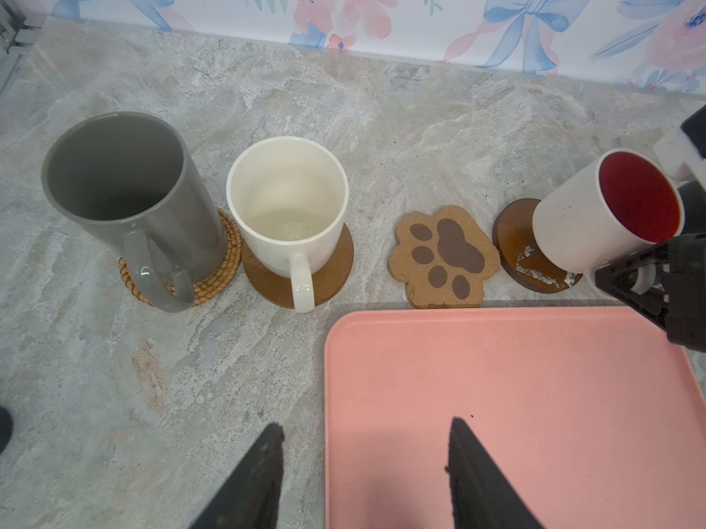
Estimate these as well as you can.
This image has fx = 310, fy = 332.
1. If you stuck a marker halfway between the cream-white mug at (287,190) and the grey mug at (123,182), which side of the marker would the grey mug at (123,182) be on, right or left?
left
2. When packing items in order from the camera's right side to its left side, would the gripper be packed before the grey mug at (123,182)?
yes
